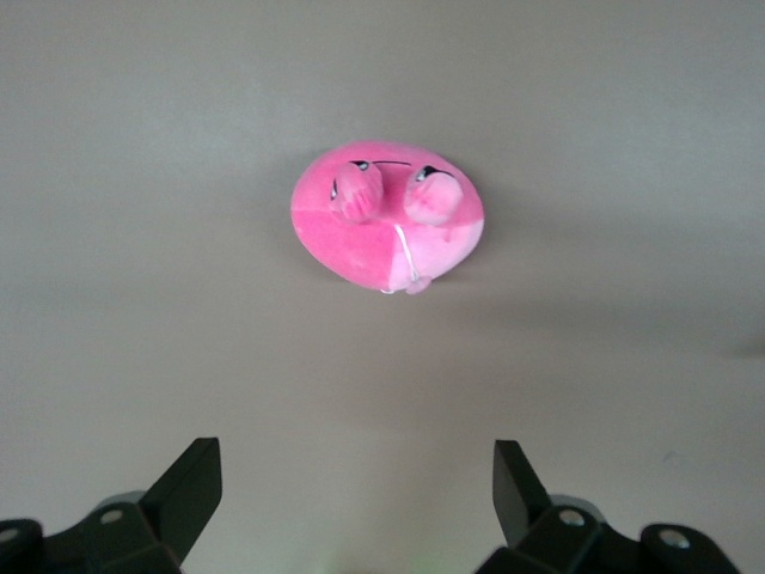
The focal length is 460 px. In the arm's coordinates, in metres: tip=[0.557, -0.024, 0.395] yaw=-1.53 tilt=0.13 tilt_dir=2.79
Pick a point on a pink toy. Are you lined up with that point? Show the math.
Pink toy: at (386, 212)
Where the gripper would land: (391, 292)
Offset right in the image ≈ -0.001 m
Offset up in the image ≈ 0.080 m
Image right, in the arm's axes = (cos(yaw), sin(yaw)) = (cos(-1.53), sin(-1.53)) = (0.041, -0.999)
Image up, in the arm's axes = (-sin(yaw), cos(yaw)) = (0.999, 0.041)
Move = offset right × image right + offset up × image up = -0.001 × (0.041, -0.999) + 0.080 × (0.999, 0.041) = (0.080, 0.004) m
New position = tip + move = (0.557, -0.024) + (0.080, 0.004) = (0.637, -0.020) m
Length of the move = √(0.080² + 0.004²) = 0.080 m
Lined up (within 0.02 m)? 0.080 ≥ 0.02, so no
